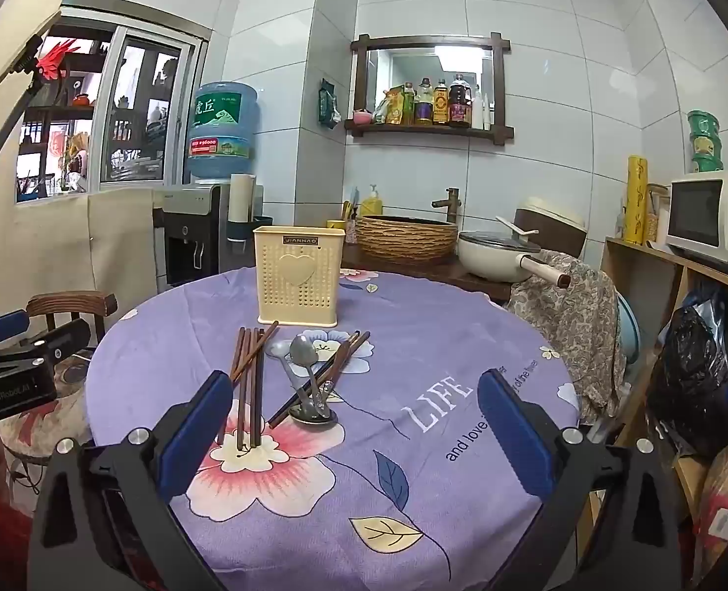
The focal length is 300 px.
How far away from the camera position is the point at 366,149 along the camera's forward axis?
133.5 centimetres

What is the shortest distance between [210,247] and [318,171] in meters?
0.550

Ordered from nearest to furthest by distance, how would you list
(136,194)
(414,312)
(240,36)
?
(414,312) < (136,194) < (240,36)

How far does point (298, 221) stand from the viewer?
114.1 cm

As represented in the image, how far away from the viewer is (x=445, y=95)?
105.5 centimetres

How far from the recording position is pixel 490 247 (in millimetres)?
819

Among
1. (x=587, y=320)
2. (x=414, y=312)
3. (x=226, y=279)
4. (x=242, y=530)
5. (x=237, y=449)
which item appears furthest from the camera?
(x=587, y=320)

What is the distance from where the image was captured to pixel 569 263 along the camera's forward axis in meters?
0.746

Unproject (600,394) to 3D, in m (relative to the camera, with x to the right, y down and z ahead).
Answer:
(0.802, 0.344, 0.757)

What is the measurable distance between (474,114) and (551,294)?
79.3 centimetres

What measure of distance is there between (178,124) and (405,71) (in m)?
1.074

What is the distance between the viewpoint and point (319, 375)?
14.26 inches

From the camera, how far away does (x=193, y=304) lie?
52.3 cm

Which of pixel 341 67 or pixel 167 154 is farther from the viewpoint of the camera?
pixel 341 67

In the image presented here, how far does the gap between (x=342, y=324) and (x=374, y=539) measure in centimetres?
37.2

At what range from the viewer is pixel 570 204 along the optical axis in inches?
41.76

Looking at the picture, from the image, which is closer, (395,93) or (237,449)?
(237,449)

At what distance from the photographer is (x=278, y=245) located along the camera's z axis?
1.464ft

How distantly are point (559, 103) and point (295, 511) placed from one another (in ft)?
5.128

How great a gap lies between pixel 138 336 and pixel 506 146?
1.407 meters

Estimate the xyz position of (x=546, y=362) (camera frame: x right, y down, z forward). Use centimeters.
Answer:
(29.2, 11.0, 41.6)

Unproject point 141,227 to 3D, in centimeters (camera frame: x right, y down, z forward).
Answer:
(-86.7, -26.0, 93.5)

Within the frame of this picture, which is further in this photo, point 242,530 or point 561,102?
point 561,102
